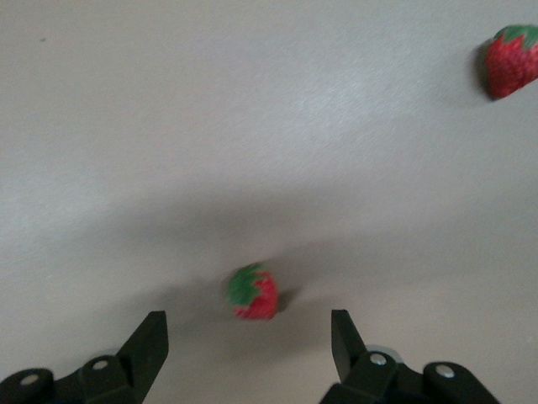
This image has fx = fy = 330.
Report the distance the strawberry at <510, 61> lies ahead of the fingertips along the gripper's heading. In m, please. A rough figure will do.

0.02 meters.

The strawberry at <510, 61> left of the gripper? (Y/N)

N.

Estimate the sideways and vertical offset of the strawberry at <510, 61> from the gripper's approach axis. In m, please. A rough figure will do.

Right by 0.14 meters, up by 0.13 meters.

